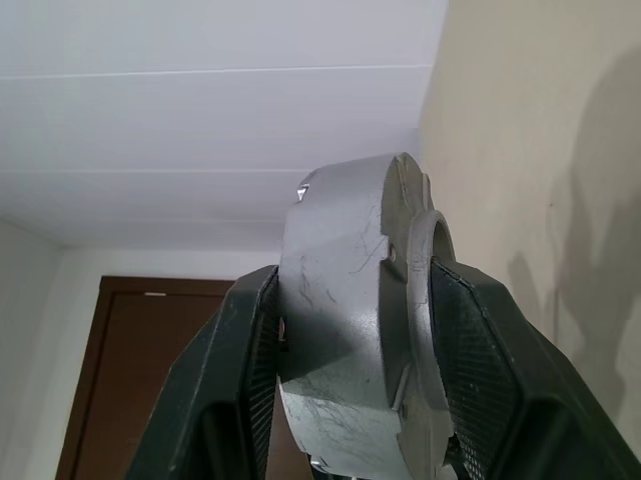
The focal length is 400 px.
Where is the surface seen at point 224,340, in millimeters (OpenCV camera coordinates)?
(-15, 17, 67)

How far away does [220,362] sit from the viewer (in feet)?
0.207

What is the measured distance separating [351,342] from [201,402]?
1.27 inches

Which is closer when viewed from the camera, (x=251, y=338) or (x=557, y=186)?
(x=251, y=338)

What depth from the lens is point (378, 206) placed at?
88 mm

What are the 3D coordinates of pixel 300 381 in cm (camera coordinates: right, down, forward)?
(-0.3, 3.0, 8.4)

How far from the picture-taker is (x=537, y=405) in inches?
2.22

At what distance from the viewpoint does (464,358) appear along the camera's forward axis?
73 mm

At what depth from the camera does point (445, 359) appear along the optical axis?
3.24 inches

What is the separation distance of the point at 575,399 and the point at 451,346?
0.078 ft

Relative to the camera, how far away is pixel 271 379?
0.261 feet

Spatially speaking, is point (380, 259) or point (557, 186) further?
point (557, 186)

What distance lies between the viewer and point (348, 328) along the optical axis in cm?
8.0

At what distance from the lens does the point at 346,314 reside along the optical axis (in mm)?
80

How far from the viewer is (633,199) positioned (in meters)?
0.143

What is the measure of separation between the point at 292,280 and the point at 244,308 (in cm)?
1.7

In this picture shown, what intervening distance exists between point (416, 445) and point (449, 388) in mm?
16

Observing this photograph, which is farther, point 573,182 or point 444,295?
point 573,182

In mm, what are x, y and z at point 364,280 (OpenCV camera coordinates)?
(10, 8, 81)

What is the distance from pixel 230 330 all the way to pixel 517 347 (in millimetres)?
47
